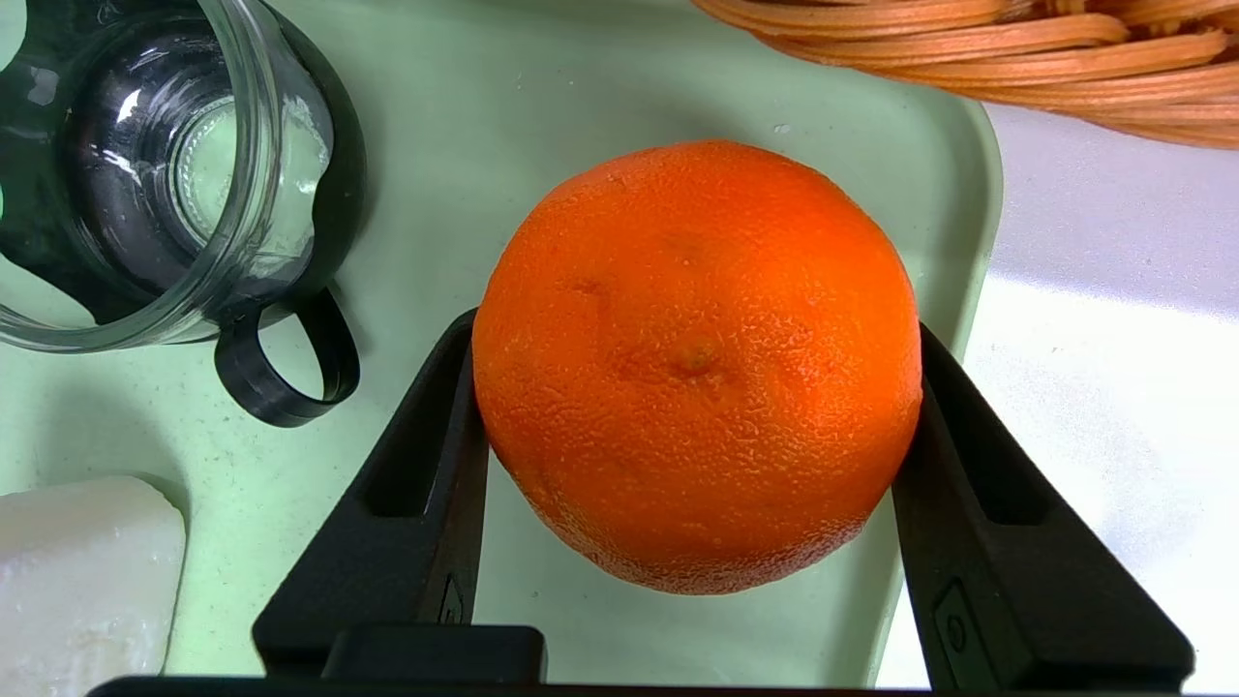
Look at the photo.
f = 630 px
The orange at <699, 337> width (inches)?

It's about 2.6 in across.

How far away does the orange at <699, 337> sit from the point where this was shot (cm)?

I'd estimate 8.4 cm.

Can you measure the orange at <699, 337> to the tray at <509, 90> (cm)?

About 10.6 cm apart.

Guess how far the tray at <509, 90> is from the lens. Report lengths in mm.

It's 158 mm away.

